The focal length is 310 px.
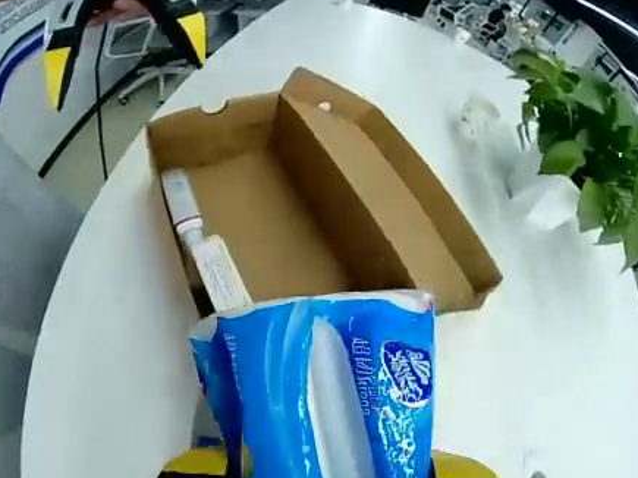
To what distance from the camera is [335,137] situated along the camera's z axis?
330 millimetres

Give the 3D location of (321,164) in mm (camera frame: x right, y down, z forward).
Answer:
(2, -73, 299)

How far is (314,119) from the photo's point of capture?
0.329 m

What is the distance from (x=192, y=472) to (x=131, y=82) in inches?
95.94

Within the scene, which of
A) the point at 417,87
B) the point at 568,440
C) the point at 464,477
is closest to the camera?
the point at 464,477

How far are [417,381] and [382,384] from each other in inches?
0.46

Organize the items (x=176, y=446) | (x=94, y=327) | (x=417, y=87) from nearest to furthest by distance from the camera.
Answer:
(x=176, y=446) → (x=94, y=327) → (x=417, y=87)

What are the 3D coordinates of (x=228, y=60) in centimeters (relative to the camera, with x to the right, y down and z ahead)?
(-18.1, -37.4, 54.0)

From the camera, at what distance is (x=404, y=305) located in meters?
0.099

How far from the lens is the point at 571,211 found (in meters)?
0.402

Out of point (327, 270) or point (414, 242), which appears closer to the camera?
point (414, 242)

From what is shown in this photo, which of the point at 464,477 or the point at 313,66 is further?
the point at 313,66

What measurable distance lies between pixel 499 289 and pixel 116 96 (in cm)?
235.6

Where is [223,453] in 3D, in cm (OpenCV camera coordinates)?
(-3.3, 6.8, 8.0)

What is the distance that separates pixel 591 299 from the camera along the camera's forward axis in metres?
0.421

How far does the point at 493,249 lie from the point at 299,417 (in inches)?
16.33

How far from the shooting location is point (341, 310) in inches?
3.68

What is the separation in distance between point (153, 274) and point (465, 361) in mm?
342

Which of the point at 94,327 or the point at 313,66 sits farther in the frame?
the point at 313,66

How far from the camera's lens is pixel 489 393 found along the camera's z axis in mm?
277

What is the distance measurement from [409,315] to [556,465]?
1.349ft

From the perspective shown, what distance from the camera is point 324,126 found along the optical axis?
13.04 inches

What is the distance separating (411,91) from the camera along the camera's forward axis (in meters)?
0.613
